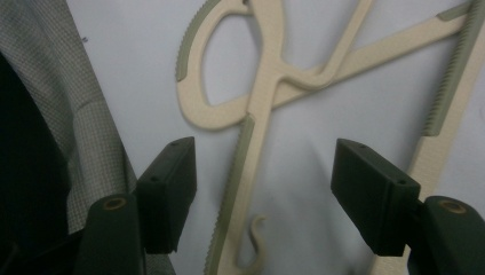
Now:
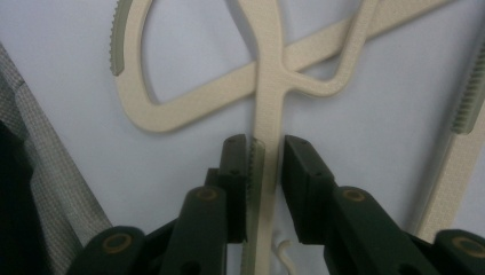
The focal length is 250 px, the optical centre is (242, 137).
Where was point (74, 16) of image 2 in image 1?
[152, 36]
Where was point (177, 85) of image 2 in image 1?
[229, 91]
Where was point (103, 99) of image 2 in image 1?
[164, 99]
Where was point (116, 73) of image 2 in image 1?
[179, 79]
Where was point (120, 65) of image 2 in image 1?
[184, 73]
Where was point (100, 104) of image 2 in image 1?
[160, 104]
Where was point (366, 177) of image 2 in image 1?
hidden
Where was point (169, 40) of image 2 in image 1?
[226, 57]
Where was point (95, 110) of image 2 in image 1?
[156, 108]
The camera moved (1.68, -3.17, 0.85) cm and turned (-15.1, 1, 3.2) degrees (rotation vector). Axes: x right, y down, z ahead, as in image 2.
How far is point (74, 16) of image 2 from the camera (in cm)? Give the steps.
In image 1: (152, 36)
Lens distortion: small
Without the rotation = (152, 36) rotated by (15.1, -1, -3.2) degrees = (124, -47)
Shift in y = -47 − 16 = -63 px
Pixels from centre = -47 − 137 = -184 px
Depth = (focal length × move down − pixels from centre × move ahead) / shift = (250 × (-3.17) − (-184) × 0.85) / (-63) = (-792.5 − (-156.4)) / (-63) = -636.1 / (-63) = 10.1 cm
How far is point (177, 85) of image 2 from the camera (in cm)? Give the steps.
In image 1: (229, 91)
Lens distortion: small
Without the rotation = (229, 91) rotated by (15.1, -1, -3.2) degrees = (218, 19)
Shift in y = 19 − 85 = -66 px
Pixels from centre = 19 − 137 = -118 px
Depth = (focal length × move down − pixels from centre × move ahead) / shift = (250 × (-3.17) − (-118) × 0.85) / (-66) = (-792.5 − (-100.3)) / (-66) = -692.2 / (-66) = 10.5 cm
